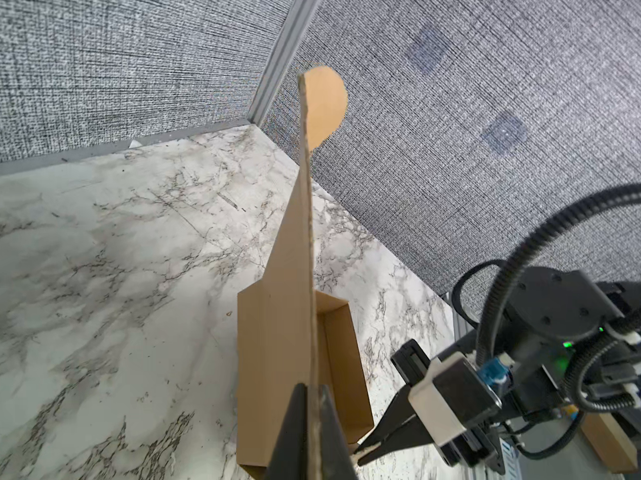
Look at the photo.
Tell me how far into the scene the surface at (233,426) sits, measured from the camera. -> 26.3 centimetres.
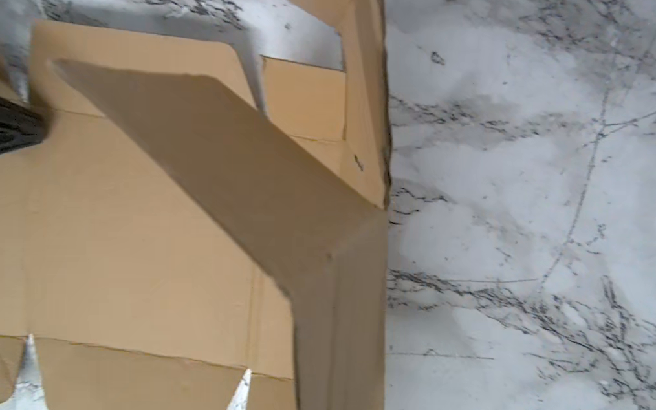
Tell me how far into the scene the surface at (0,218) sits, measured from the camera. -> 27.5 centimetres.
